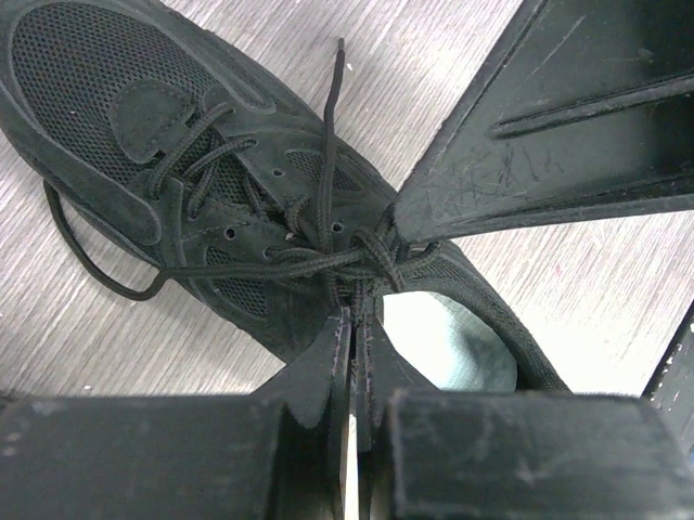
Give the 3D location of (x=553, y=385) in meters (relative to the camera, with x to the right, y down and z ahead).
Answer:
(0.087, 0.053, 0.195)

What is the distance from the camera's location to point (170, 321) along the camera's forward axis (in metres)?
0.234

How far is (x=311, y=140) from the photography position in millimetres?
182

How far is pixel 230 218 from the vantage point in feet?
0.540

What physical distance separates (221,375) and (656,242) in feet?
0.978

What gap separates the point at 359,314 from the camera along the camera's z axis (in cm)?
13.5

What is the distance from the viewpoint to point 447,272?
0.176m

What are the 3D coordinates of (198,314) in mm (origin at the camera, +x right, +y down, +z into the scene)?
(-74, 28, 238)

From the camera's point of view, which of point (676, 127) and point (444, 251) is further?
point (444, 251)

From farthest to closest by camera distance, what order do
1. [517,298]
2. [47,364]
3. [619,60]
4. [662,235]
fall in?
[662,235], [517,298], [47,364], [619,60]

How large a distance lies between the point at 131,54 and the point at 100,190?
0.161ft

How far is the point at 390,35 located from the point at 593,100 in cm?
18.0

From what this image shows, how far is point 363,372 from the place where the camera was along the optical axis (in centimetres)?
9.4

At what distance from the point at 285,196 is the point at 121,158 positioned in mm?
61

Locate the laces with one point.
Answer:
(311, 258)

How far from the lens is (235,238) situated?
16.4 centimetres

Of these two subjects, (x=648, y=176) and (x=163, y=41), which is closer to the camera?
(x=648, y=176)

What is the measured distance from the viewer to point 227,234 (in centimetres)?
16.6
